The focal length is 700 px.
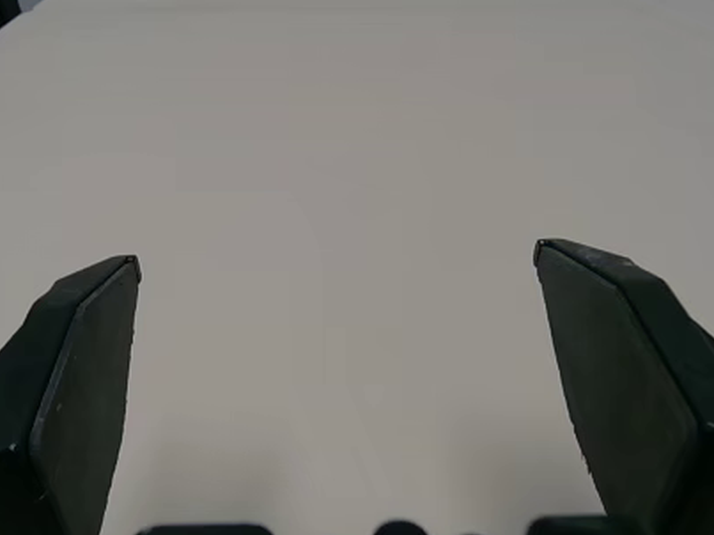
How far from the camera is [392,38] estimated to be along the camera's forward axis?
0.401 m

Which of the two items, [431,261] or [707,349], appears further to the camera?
[431,261]

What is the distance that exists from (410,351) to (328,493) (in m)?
0.054

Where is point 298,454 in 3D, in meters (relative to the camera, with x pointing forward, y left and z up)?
(0.185, 0.015, -0.049)

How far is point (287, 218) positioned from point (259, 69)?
0.462 feet

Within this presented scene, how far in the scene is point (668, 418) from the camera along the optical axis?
0.083 metres

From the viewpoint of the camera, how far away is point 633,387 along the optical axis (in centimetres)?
9.2

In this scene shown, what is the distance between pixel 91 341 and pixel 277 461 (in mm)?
99

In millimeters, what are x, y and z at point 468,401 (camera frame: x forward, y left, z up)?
(199, -31, -37)

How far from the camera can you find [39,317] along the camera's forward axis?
3.61 inches

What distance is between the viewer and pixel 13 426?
7.4 centimetres

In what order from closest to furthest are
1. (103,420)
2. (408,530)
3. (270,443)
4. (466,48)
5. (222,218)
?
1. (408,530)
2. (103,420)
3. (270,443)
4. (222,218)
5. (466,48)

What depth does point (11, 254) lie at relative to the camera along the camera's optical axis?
25.1cm

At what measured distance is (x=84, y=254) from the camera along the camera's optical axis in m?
0.250

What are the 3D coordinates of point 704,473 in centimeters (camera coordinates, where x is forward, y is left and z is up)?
(7.9, -3.7, -2.2)

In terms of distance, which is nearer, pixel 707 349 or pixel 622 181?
pixel 707 349

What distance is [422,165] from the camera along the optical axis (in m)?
0.294

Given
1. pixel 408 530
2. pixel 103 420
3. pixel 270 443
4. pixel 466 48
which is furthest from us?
pixel 466 48

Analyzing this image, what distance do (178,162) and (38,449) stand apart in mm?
241

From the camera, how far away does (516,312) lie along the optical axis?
0.225 m

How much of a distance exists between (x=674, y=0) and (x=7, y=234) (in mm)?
398

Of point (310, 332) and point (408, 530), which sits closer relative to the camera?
point (408, 530)

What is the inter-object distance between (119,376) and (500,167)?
8.48 inches
